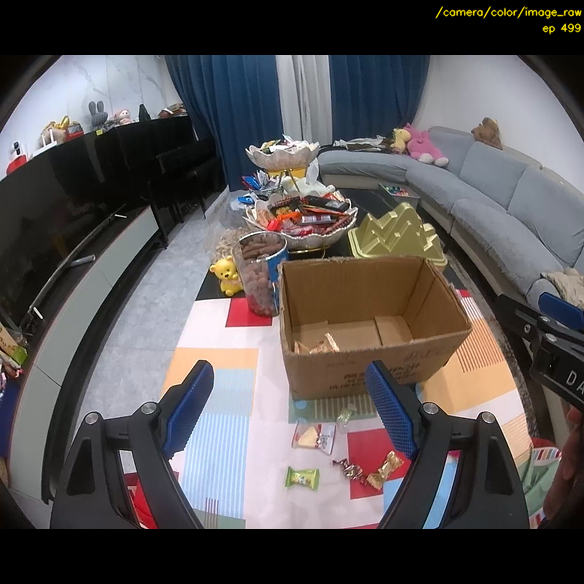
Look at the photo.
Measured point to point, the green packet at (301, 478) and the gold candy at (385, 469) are 0.115 m apart.
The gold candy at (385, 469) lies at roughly 0.221 m from the camera.
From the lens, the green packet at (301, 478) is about 0.228 m away.
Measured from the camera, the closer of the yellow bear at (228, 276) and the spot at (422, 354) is the spot at (422, 354).
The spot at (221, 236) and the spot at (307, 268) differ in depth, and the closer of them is the spot at (307, 268).
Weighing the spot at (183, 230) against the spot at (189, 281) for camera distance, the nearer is the spot at (189, 281).
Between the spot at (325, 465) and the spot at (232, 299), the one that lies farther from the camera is the spot at (232, 299).
